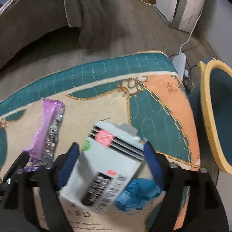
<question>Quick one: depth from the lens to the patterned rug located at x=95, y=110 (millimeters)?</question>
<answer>Approximately 164 mm</answer>
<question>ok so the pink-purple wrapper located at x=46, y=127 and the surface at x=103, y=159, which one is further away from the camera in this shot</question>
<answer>The pink-purple wrapper located at x=46, y=127</answer>
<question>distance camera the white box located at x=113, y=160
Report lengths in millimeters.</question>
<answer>Approximately 115 mm</answer>
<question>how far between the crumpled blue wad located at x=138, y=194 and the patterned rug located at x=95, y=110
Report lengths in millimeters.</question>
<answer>Approximately 133 mm</answer>
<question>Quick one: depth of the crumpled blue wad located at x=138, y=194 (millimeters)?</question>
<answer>Approximately 109 mm</answer>
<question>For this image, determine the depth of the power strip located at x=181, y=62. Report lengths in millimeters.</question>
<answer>Approximately 371 mm</answer>
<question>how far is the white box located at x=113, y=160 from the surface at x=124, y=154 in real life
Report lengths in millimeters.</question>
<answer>Approximately 14 mm</answer>
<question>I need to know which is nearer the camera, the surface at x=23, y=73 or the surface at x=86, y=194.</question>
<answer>The surface at x=86, y=194</answer>
